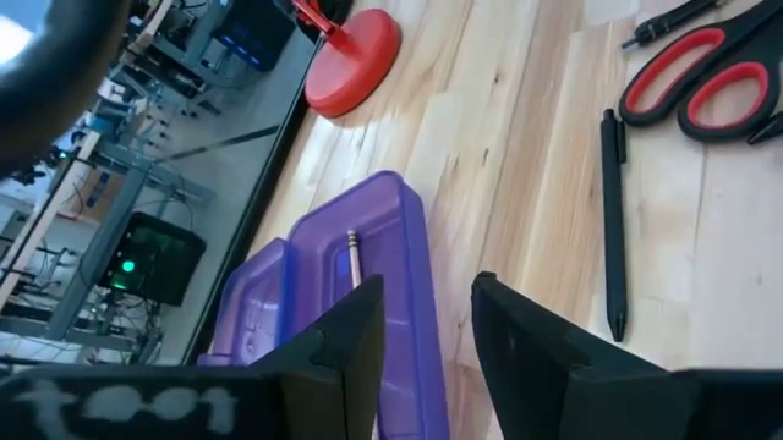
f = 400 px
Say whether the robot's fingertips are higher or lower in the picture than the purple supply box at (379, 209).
lower

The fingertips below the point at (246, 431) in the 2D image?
no

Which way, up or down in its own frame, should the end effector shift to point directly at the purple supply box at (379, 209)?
down

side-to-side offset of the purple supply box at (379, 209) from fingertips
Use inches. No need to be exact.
left 1 in

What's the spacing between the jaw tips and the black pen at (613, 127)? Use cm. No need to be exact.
20 cm

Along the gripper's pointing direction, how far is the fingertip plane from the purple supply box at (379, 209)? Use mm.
233 mm

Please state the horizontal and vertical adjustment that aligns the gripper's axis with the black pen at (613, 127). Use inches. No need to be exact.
right 5 in / up 1 in

